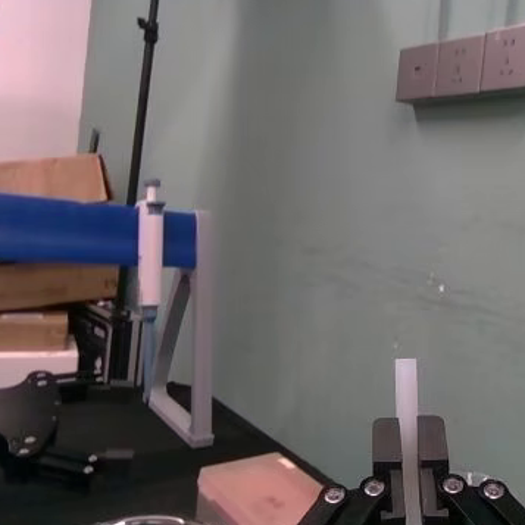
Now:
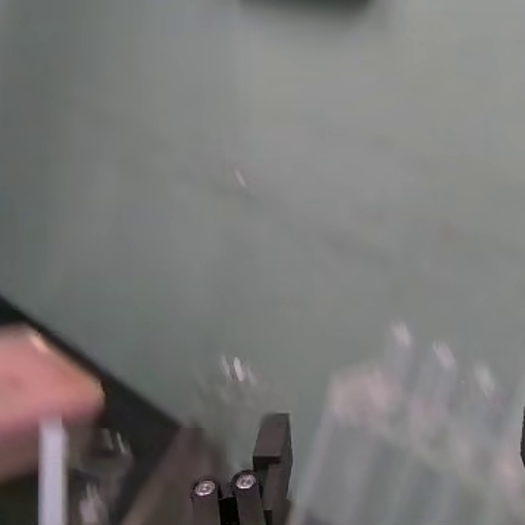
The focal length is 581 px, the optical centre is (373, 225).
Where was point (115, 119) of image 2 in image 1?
[322, 251]
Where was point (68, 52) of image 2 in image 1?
[278, 199]
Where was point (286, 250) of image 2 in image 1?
[497, 356]
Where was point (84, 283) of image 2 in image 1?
[309, 405]
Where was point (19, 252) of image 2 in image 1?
[253, 381]
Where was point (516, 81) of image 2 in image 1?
out of view
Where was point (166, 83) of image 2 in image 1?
[363, 211]
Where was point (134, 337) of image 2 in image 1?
[359, 456]
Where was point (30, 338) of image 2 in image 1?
[280, 460]
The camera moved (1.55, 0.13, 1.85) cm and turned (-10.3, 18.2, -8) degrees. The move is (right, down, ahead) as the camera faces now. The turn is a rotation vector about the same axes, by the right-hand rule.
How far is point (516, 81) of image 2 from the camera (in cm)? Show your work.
Match in image 1: out of view, so can't triangulate
Depth ≈ 67.2 cm
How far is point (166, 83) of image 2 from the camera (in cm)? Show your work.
Match in image 1: (363, 211)
Lens distortion: small
Corrected for the turn = (363, 211) rotated by (10.3, -18.2, 8) degrees = (179, 85)
Parallax in x = 179 − 166 = 13 px
Pixels from centre = 179 − 373 = -194 px
Depth = (focal length × move right − pixels from centre × move ahead) / parallax = (581 × 1.55 − (-194) × 1.85) / 13 = (900.55 − (-358.9)) / 13 = 1259.45 / 13 = 96.9 cm
